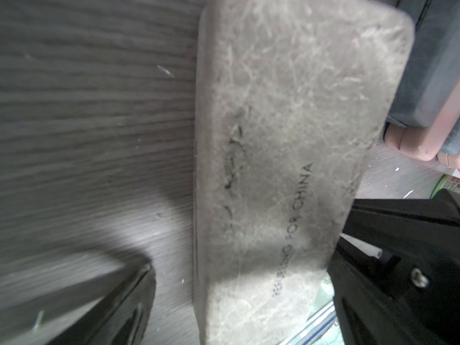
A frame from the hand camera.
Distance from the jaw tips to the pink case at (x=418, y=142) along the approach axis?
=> 8.8 cm
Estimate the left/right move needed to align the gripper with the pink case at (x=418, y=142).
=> 14.8 cm right
